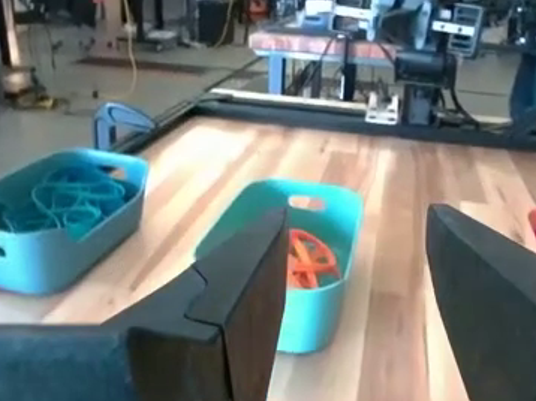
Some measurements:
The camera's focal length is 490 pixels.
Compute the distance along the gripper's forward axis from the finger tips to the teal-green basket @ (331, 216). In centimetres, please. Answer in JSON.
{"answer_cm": 28.7}
